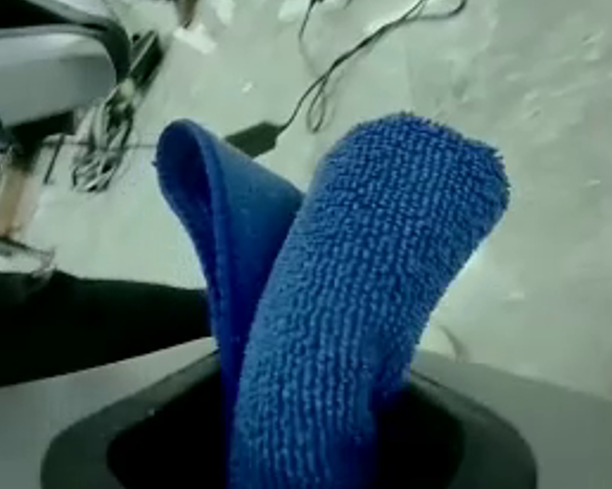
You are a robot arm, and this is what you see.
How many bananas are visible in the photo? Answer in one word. Zero
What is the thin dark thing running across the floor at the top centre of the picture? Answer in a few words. A dark cable
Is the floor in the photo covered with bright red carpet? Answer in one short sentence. No, the floor is a pale greenish grey.
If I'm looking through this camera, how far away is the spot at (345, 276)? Its depth is about 0.068 m.
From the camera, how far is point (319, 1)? Depth: 0.806 m.
